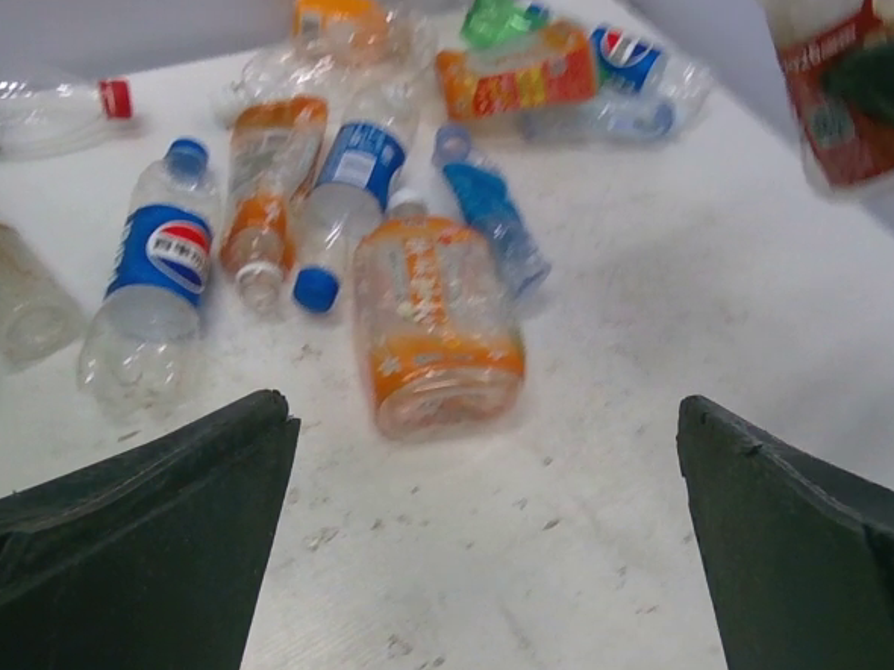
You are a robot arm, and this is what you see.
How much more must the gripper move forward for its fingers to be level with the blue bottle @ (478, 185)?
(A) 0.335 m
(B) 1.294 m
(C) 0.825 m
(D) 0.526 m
A
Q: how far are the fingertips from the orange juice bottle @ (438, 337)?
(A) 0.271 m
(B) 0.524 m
A
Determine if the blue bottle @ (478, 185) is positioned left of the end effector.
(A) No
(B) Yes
B
